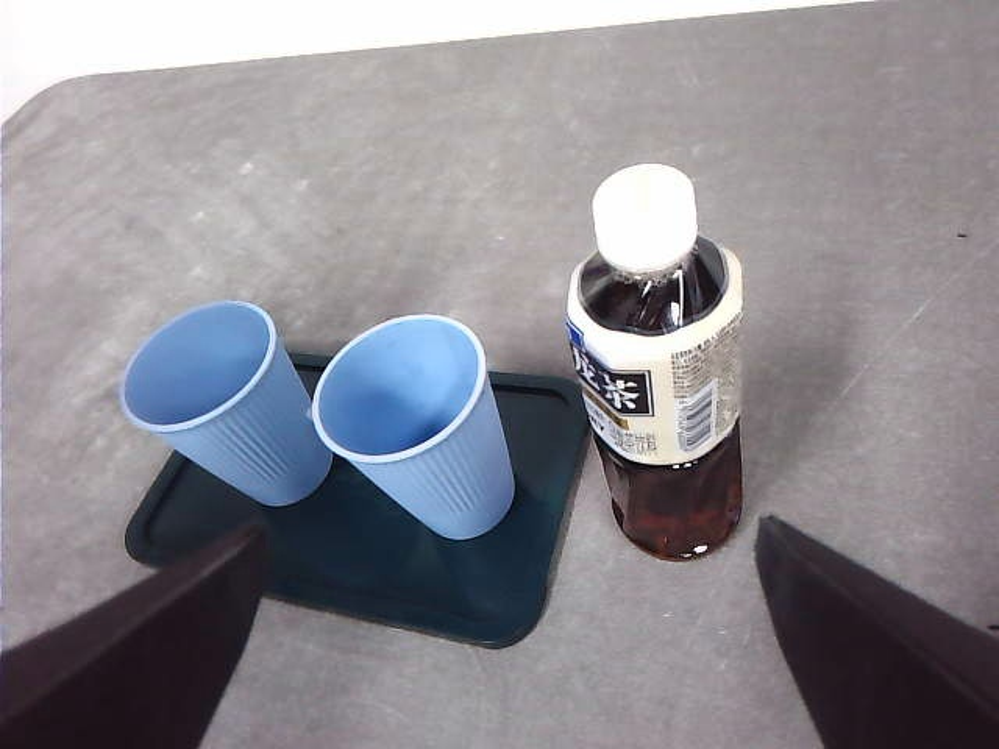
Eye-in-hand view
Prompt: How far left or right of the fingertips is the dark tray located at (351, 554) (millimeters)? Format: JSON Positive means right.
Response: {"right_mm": -89}

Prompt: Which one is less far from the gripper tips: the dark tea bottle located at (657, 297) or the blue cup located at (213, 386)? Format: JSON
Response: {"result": "dark tea bottle"}

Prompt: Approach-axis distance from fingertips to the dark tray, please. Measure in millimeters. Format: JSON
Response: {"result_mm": 225}

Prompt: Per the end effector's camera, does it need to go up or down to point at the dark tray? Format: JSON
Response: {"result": "down"}

